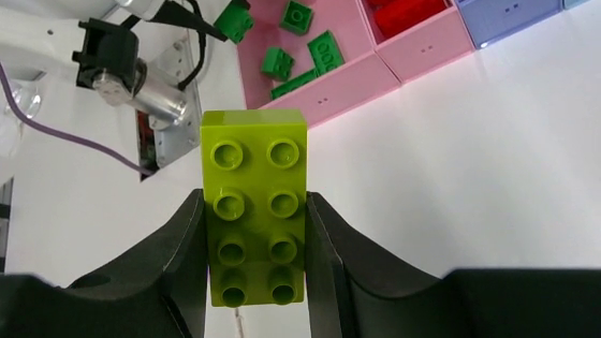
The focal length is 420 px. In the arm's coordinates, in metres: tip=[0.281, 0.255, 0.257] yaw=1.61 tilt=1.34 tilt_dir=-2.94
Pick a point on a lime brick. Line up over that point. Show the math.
Lime brick: at (253, 150)
Going straight down, the gripper lands at: (257, 201)
Gap right in the image: about 0.015 m
Gap up in the image: about 0.007 m
Image right, in the arm's axes = (cos(yaw), sin(yaw)) = (cos(1.61), sin(1.61)) = (-0.039, 0.999)
Image up, in the arm's axes = (-sin(yaw), cos(yaw)) = (-0.999, -0.039)
Move = gap right * image right + gap up * image up = 0.015 * (-0.039, 0.999) + 0.007 * (-0.999, -0.039) = (-0.008, 0.015) m
Goal = tip + move = (0.281, 0.255) + (-0.008, 0.015) = (0.273, 0.270) m
Length of the move = sqrt((-0.008)^2 + 0.015^2) = 0.017 m
Lined up already (within 0.02 m)? 0.017 < 0.02, so yes
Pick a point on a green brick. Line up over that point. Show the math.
Green brick: at (296, 19)
Going straight down, the gripper lands at: (257, 201)
Gap right in the image: about -0.112 m (measured in the arm's xy plane; from this camera angle, the point appears right of the landing spot)
Gap up in the image: about 0.310 m
Image right, in the arm's axes = (cos(yaw), sin(yaw)) = (cos(1.61), sin(1.61)) = (-0.039, 0.999)
Image up, in the arm's axes = (-sin(yaw), cos(yaw)) = (-0.999, -0.039)
Move = gap right * image right + gap up * image up = -0.112 * (-0.039, 0.999) + 0.310 * (-0.999, -0.039) = (-0.305, -0.124) m
Goal = tip + move = (0.281, 0.255) + (-0.305, -0.124) = (-0.024, 0.131) m
Length of the move = sqrt((-0.305)^2 + (-0.124)^2) = 0.329 m
Lined up already (within 0.02 m)? 0.329 >= 0.02, so no
